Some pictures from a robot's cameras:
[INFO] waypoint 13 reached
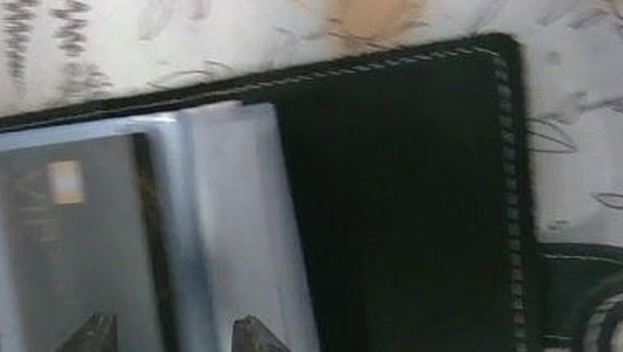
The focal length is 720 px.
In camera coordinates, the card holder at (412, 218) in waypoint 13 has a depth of 15.3 centimeters.
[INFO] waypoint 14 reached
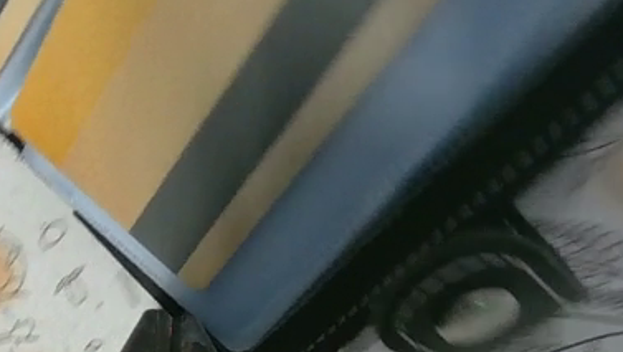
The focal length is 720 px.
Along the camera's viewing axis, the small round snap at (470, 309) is 12.6 centimeters out.
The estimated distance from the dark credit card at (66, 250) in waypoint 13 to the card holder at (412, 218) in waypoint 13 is 8.9 centimeters.
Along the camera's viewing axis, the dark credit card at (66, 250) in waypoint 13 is 18.0 centimeters out.
